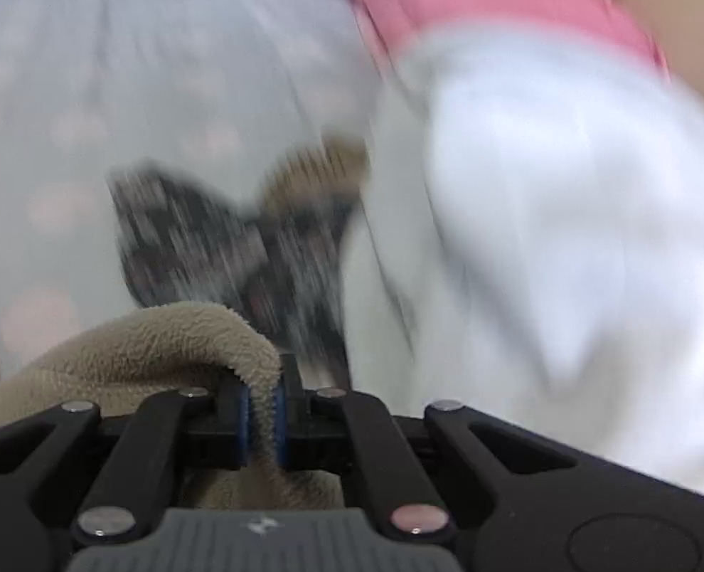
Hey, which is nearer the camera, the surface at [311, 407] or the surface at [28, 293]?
The surface at [311, 407]
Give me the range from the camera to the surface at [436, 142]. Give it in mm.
241 mm
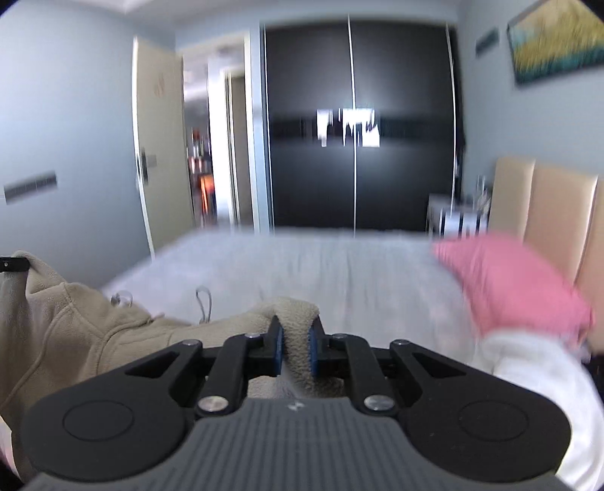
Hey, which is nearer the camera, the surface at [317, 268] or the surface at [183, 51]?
The surface at [317, 268]
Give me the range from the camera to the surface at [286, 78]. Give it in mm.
2167 mm
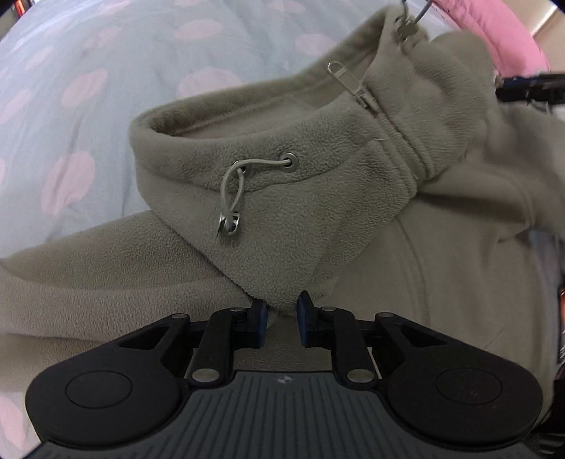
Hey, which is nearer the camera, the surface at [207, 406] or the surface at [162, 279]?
The surface at [207, 406]
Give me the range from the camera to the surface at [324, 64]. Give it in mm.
168 mm
